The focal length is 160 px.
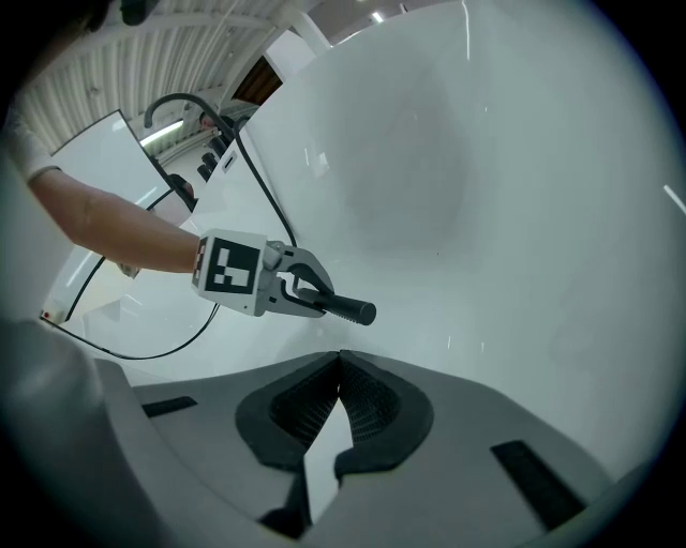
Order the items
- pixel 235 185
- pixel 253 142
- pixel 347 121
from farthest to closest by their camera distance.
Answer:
1. pixel 235 185
2. pixel 253 142
3. pixel 347 121

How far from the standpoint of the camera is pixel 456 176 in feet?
0.903

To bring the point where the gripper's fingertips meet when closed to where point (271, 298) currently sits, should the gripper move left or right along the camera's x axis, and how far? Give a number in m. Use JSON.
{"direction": "left", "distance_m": 0.092}

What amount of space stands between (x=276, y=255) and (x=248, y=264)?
0.048 metres

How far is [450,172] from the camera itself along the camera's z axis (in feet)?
0.902

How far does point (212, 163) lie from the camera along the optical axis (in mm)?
483

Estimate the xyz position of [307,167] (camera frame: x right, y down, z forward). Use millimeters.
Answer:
(-81, -262, 372)

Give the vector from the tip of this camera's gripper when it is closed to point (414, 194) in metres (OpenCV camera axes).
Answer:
(0.181, -0.227, 0.228)

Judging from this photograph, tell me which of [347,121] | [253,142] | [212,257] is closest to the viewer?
[212,257]

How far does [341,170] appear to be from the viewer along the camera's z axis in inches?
13.99

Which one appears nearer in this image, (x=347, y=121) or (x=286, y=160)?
(x=347, y=121)

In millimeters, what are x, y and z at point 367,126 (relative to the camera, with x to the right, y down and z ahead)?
(58, -293, 266)

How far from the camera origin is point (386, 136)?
26.9cm

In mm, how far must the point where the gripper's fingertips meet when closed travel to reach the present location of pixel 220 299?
147

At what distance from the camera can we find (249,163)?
1.311ft

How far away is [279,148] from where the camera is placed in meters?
0.348

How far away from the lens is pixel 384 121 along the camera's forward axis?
0.249 meters

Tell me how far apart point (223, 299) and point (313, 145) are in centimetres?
37.3

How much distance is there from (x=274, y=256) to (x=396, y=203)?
0.996 ft

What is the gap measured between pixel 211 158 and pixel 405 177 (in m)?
0.718

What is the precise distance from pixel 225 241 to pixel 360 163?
12.62 inches

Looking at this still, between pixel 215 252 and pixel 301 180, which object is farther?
pixel 301 180

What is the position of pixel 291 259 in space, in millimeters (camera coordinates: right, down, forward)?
(-75, -16, 250)

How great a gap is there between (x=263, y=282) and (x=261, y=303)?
0.032 metres

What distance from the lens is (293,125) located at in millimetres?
298
